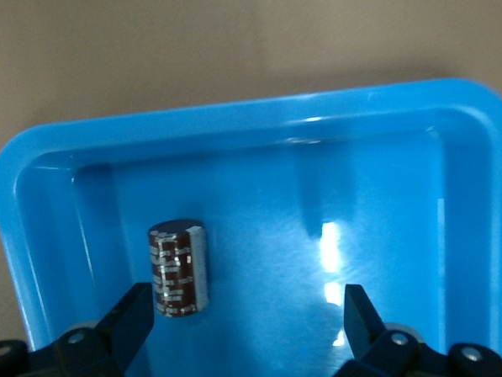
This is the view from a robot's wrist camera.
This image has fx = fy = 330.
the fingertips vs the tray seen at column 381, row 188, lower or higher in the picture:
lower
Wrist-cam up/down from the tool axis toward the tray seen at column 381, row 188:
up
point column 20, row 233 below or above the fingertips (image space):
above
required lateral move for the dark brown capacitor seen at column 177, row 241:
left
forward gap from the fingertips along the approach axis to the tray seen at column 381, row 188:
3.0cm
